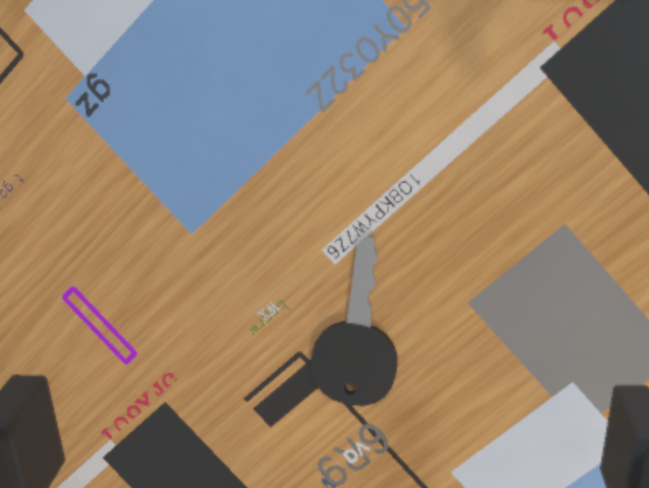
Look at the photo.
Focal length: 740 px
Depth reading at point (524,482) in inches? Number only.
9.3
what is distance between point (524,482) and the key at (356,343)
In inches, please. Number only.
2.8
Quick one: depth of the key at (356,343) in inches? Number only.
9.3
Tell me how far into the scene point (582,126) sits, measured from the camera. In inches, please. Number only.
8.2
